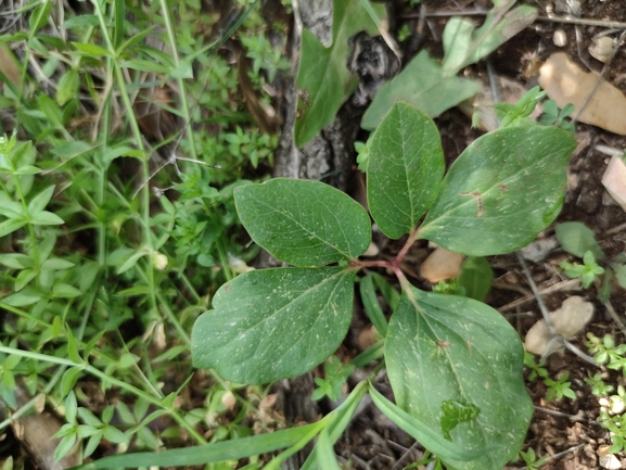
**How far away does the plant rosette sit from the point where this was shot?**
16 in

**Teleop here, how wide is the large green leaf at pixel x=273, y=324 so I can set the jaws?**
2 in

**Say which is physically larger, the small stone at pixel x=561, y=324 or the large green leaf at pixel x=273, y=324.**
The large green leaf

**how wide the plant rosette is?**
7 in

